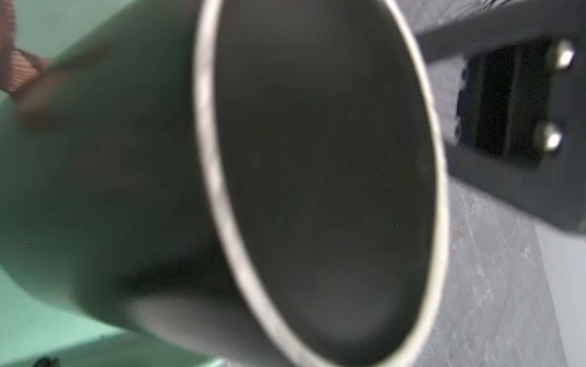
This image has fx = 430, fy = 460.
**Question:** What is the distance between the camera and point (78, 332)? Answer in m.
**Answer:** 0.132 m.

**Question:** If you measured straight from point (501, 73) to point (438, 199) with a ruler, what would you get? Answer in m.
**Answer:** 0.090 m.

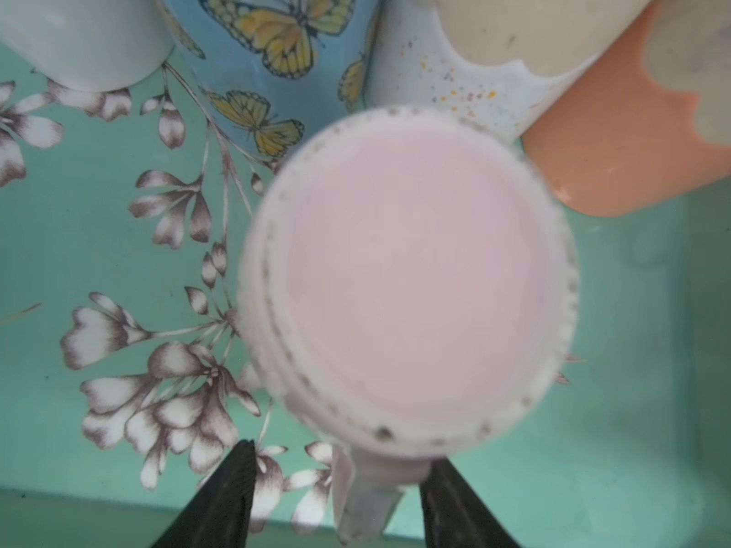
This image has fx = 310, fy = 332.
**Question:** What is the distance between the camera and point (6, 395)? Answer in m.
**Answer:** 0.118 m.

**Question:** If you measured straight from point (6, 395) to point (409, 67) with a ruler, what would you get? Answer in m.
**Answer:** 0.213 m.

